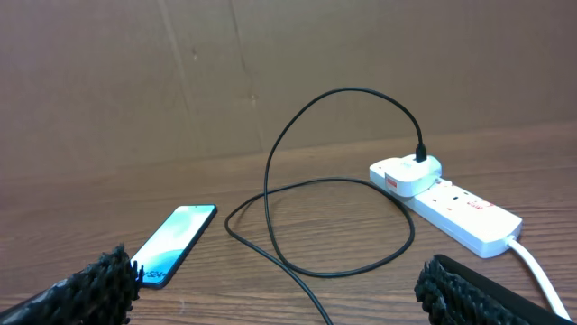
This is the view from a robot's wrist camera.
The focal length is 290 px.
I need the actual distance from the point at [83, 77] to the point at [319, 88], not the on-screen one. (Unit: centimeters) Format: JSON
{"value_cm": 52.0}

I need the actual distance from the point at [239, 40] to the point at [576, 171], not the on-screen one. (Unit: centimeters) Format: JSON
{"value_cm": 56.7}

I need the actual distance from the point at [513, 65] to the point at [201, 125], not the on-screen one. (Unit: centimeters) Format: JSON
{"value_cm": 60.8}

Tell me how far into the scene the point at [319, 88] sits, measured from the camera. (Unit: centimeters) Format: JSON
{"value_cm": 57.5}

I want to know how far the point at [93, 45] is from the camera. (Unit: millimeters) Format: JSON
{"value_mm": 608}

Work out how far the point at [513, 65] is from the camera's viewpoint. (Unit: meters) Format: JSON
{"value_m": 0.506}

